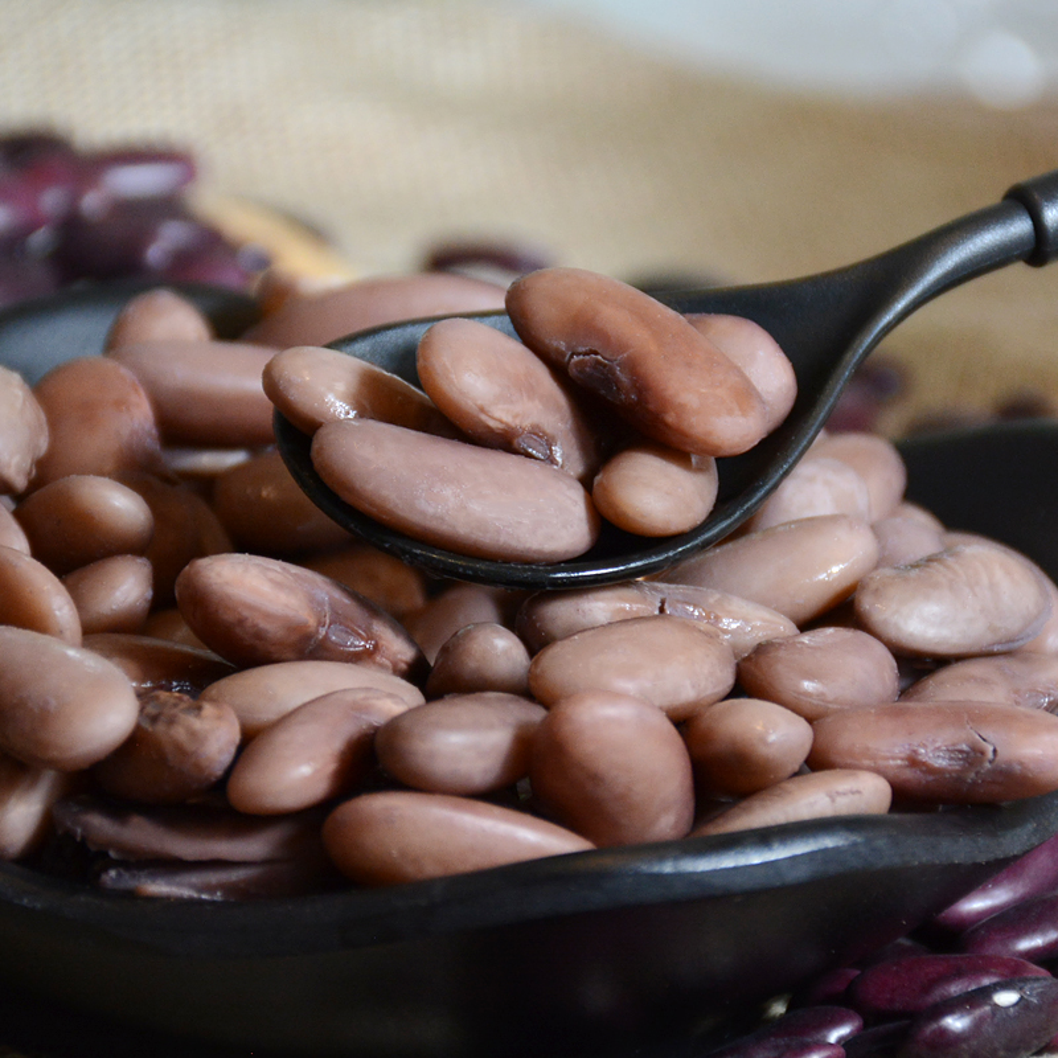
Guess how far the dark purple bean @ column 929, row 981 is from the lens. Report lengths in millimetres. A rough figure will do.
Approx. 135 mm
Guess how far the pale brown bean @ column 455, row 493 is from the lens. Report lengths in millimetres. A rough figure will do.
Approx. 138 mm
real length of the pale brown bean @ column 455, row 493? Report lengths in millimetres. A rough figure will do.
Approx. 23 mm
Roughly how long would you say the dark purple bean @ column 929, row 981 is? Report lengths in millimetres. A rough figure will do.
Approx. 15 mm
